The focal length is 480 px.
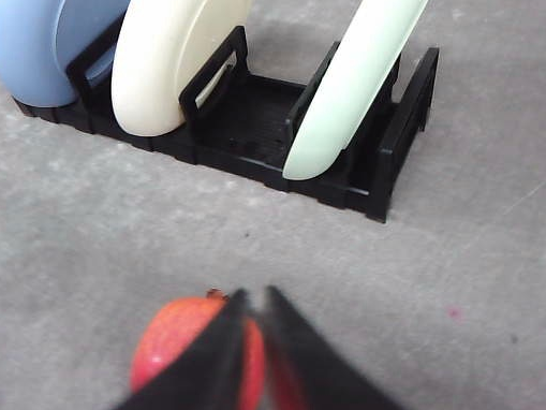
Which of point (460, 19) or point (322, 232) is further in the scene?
point (460, 19)

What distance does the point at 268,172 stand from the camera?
402mm

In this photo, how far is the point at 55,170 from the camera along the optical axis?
45.5 centimetres

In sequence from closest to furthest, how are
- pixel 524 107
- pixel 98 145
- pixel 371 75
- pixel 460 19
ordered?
pixel 371 75 → pixel 524 107 → pixel 98 145 → pixel 460 19

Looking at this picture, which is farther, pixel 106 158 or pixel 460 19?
pixel 460 19

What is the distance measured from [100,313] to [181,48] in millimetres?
203

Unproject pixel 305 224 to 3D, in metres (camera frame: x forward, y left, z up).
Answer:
(0.385, -0.025, -0.016)

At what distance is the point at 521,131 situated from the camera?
417 millimetres

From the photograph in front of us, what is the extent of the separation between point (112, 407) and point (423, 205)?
0.27 meters

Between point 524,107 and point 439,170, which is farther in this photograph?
point 524,107

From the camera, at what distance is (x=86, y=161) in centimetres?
45.8

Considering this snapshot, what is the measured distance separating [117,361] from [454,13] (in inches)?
18.82

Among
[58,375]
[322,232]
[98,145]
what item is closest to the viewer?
[58,375]

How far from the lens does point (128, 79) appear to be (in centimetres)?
33.9

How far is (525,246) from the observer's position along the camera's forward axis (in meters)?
0.35

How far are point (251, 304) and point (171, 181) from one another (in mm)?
143

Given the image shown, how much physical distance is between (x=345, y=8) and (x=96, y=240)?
38.1 centimetres

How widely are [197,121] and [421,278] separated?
8.74 inches

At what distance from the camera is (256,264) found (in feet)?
1.21

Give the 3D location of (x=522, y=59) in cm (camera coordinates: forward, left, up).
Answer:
(47.1, -23.9, 13.9)

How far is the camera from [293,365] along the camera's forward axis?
0.09 m

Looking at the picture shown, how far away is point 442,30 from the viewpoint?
0.51m

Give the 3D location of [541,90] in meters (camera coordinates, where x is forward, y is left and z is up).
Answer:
(0.443, -0.240, 0.103)
